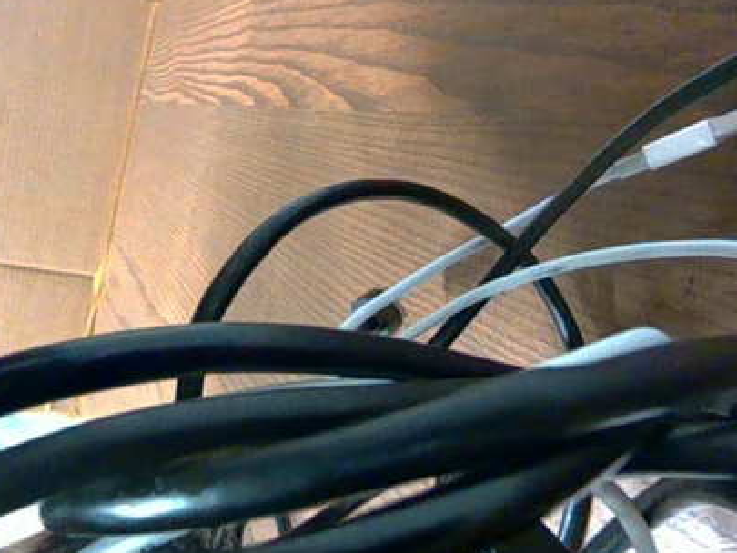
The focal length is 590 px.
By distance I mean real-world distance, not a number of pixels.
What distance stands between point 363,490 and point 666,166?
12.2 centimetres

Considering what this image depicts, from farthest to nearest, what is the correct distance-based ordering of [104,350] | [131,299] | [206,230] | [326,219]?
1. [131,299]
2. [206,230]
3. [326,219]
4. [104,350]

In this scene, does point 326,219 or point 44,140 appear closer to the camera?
point 326,219

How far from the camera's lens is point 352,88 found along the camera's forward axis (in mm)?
281

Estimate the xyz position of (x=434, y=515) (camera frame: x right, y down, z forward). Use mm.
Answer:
(6, 24, 59)

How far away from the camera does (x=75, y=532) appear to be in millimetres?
62

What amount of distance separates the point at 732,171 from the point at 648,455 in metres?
0.09

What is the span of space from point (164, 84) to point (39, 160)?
0.701 feet

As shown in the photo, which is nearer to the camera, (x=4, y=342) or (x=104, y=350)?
(x=104, y=350)

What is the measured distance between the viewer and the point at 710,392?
0.07 m

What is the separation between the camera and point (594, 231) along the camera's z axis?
0.16m

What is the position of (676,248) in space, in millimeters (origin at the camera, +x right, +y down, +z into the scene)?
(69, -6, 139)

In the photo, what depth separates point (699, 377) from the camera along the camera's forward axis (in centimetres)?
6.8

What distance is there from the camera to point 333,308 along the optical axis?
26.5 centimetres

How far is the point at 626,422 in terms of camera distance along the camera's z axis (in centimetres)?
6.7

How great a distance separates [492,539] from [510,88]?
16.3 cm

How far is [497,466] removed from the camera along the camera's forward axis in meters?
0.06
